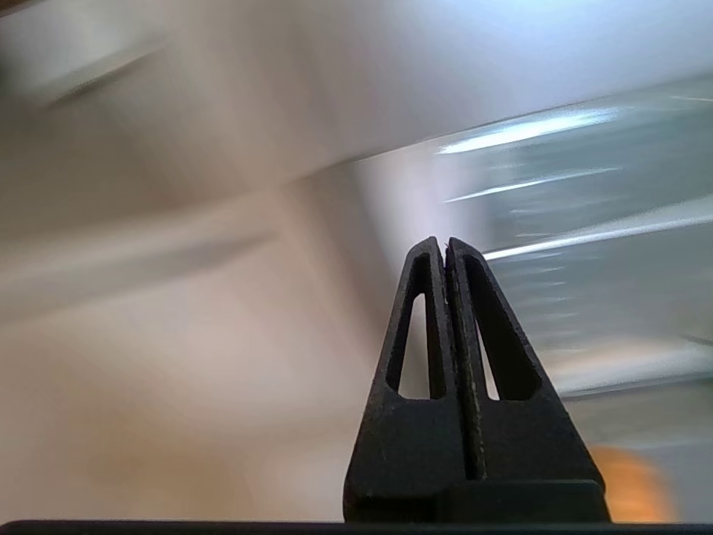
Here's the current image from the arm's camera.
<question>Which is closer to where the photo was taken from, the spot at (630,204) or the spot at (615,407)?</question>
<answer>The spot at (630,204) sits closer.</answer>
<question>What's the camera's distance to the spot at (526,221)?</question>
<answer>About 0.418 meters from the camera.</answer>
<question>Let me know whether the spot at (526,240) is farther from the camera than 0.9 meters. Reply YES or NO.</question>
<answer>NO</answer>
